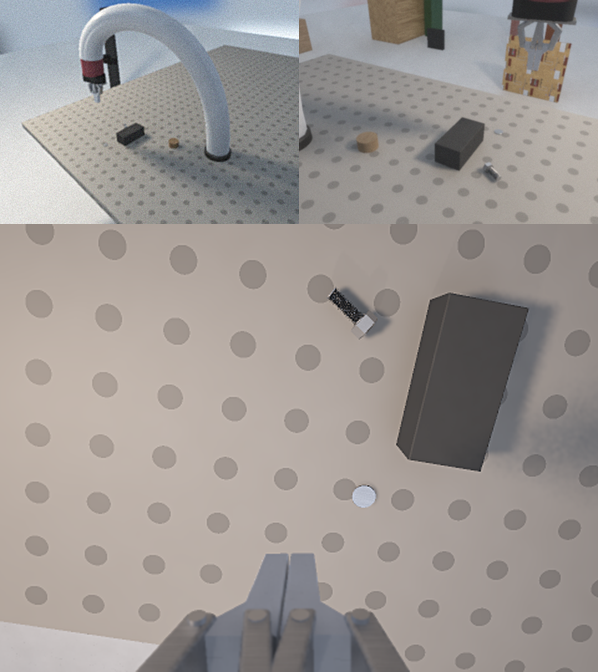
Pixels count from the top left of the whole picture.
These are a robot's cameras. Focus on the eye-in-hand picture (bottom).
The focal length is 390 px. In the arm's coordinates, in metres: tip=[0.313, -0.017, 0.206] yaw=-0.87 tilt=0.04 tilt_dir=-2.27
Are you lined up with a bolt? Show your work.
Bolt: pixel (353, 314)
Where the gripper would land: (302, 451)
Offset right in the image ≈ 0.035 m
Offset up in the image ≈ 0.095 m
Image right, in the arm's axes = (cos(yaw), sin(yaw)) = (cos(-0.87), sin(-0.87)) = (0.645, -0.764)
Image up, in the arm's axes = (-sin(yaw), cos(yaw)) = (0.764, 0.645)
Move = offset right × image right + offset up × image up = 0.035 × (0.645, -0.764) + 0.095 × (0.764, 0.645) = (0.095, 0.035) m
New position = tip + move = (0.313, -0.017) + (0.095, 0.035) = (0.408, 0.018) m
Length of the move = √(0.095² + 0.035²) = 0.101 m
Lined up (within 0.02 m)? 0.101 ≥ 0.02, so no
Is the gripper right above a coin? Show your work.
Coin: pixel (364, 495)
Where the gripper would land: (302, 451)
Offset right in the image ≈ 0.047 m
Offset up in the image ≈ -0.034 m
Image right, in the arm's axes = (cos(yaw), sin(yaw)) = (cos(-0.87), sin(-0.87)) = (0.645, -0.764)
Image up, in the arm's axes = (-sin(yaw), cos(yaw)) = (0.764, 0.645)
Move = offset right × image right + offset up × image up = 0.047 × (0.645, -0.764) + (-0.034) × (0.764, 0.645) = (0.004, -0.058) m
New position = tip + move = (0.313, -0.017) + (0.004, -0.058) = (0.317, -0.075) m
Length of the move = √(0.004² + (-0.058)²) = 0.058 m
Lined up (within 0.02 m)? 0.058 ≥ 0.02, so no
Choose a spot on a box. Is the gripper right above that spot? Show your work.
Box: pixel (459, 380)
Where the gripper would land: (302, 451)
Offset right in the image ≈ 0.096 m
Offset up in the image ≈ 0.055 m
Image right, in the arm's axes = (cos(yaw), sin(yaw)) = (cos(-0.87), sin(-0.87)) = (0.645, -0.764)
Image up, in the arm's axes = (-sin(yaw), cos(yaw)) = (0.764, 0.645)
Move = offset right × image right + offset up × image up = 0.096 × (0.645, -0.764) + 0.055 × (0.764, 0.645) = (0.104, -0.038) m
New position = tip + move = (0.313, -0.017) + (0.104, -0.038) = (0.417, -0.055) m
Length of the move = √(0.104² + (-0.038)²) = 0.111 m
Lined up (within 0.02 m)? 0.111 ≥ 0.02, so no
